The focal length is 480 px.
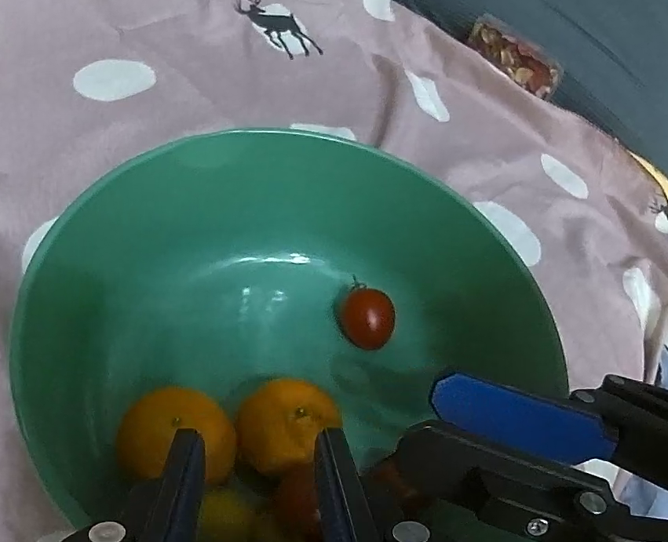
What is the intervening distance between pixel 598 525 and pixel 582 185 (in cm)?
52.6

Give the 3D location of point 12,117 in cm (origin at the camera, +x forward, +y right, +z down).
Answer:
(29.0, -23.4, -12.3)

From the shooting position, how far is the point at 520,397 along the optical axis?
5.12 inches

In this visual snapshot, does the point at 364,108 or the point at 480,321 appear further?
the point at 364,108

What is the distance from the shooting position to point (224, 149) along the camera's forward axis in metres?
0.21

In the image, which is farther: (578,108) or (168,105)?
(578,108)

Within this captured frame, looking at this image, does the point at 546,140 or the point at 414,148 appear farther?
the point at 546,140

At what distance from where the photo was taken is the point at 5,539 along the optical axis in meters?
0.13

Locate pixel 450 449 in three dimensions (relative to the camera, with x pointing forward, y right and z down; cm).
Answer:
(10.4, 2.8, 4.0)

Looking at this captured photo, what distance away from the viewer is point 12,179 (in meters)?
0.25

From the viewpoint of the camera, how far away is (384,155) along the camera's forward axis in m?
0.23

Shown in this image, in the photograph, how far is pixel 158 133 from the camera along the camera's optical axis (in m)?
0.31

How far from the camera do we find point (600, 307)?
0.36 meters

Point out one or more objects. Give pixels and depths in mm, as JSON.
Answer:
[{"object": "cherry tomato", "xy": [368, 317], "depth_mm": 239}, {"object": "pink dotted cloth", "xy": [17, 41], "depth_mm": 341}, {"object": "green bowl", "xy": [260, 136], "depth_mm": 218}, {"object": "yellow fruit", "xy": [225, 519], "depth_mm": 155}]

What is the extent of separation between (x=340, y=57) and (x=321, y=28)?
4.8 cm

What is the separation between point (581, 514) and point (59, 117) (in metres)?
0.37

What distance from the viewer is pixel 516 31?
0.54 metres

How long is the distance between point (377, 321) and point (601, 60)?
1.824ft
